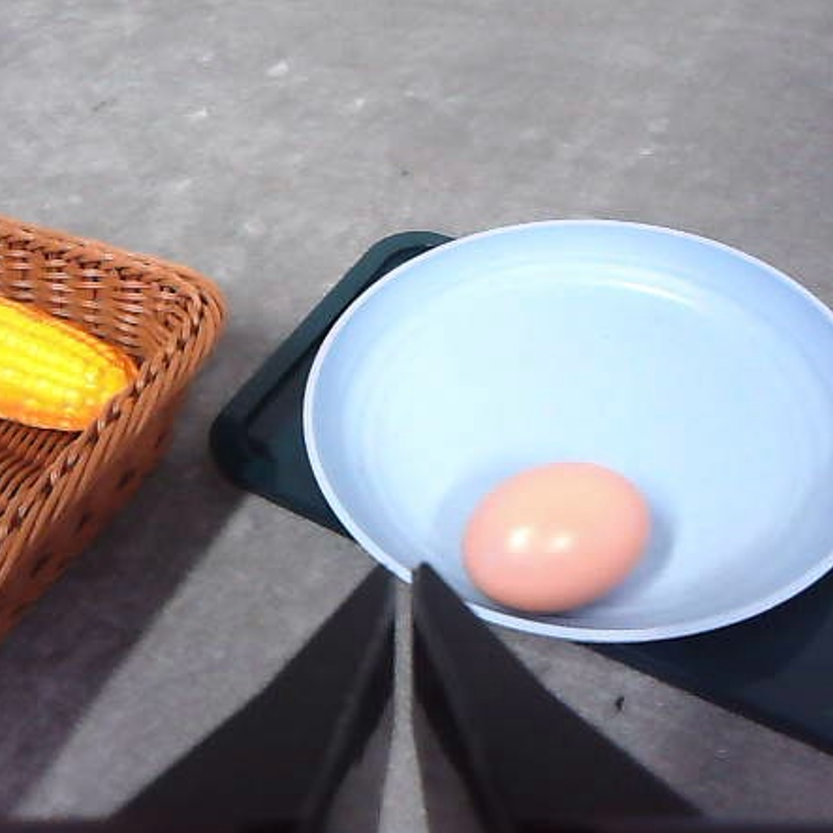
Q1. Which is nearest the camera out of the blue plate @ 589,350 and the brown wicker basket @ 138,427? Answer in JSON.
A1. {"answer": "brown wicker basket"}

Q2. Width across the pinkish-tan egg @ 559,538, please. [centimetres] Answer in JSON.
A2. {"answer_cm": 5.5}

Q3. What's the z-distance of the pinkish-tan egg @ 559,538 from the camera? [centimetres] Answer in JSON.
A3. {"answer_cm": 24.5}

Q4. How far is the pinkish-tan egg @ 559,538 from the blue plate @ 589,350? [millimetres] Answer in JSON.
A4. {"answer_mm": 118}

